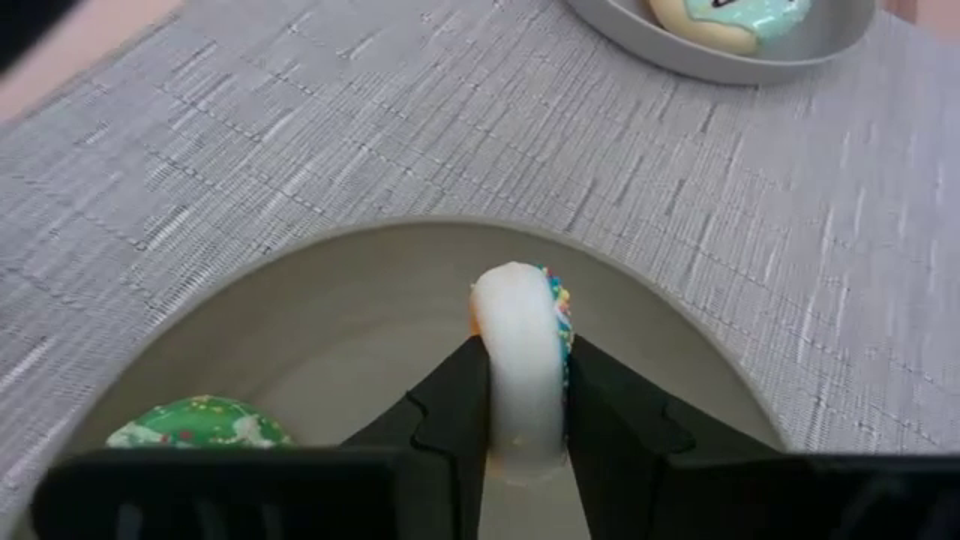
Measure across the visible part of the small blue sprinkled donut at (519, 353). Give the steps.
Physical size ≈ 4.4 cm
Edge pixels: (515, 261), (539, 479)
Size in pixels = sqrt((539 - 515)^2 + (479 - 261)^2) = 219 px
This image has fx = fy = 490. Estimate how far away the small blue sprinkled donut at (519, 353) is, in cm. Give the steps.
Depth = focal length * physical size / size in pixels = 490 * 4.4 / 219 = 9.8 cm
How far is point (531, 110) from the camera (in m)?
0.211
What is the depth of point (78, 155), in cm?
16.6
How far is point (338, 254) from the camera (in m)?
0.145
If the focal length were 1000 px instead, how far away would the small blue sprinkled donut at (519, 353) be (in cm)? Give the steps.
Depth = focal length * physical size / size in pixels = 1000 * 4.4 / 219 = 20.1 cm
